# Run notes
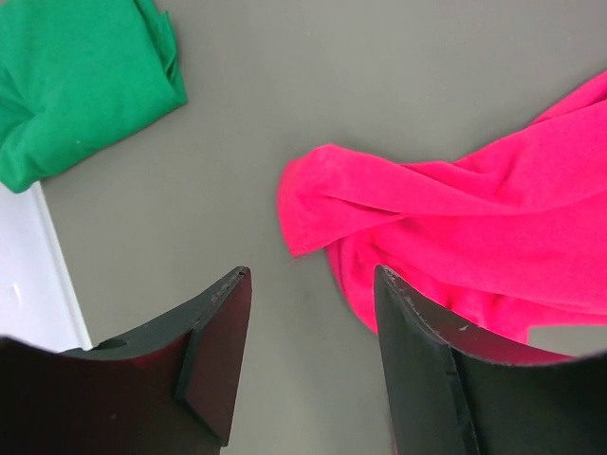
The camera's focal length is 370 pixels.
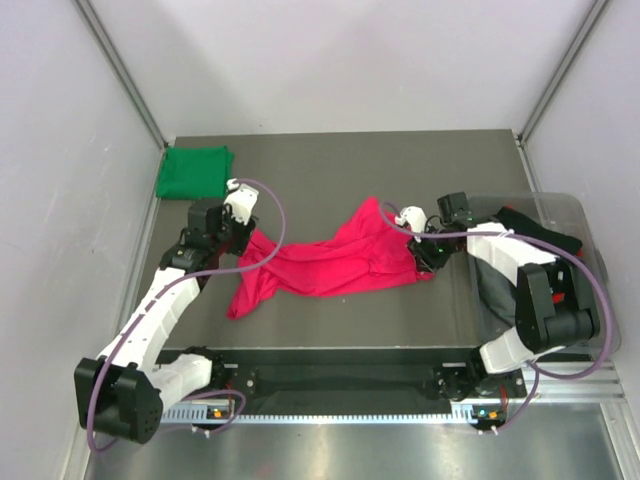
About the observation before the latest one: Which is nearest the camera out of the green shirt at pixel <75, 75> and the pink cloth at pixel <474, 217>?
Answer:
the pink cloth
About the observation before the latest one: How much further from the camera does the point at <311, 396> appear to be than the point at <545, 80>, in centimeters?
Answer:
4.5 cm
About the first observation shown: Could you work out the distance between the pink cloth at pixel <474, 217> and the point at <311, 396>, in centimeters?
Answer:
18.8 cm
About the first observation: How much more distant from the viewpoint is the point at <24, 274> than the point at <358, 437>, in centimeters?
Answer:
11.1 cm
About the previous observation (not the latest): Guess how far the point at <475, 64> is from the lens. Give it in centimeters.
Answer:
26.8 cm
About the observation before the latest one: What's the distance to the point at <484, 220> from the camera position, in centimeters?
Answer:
26.0 cm
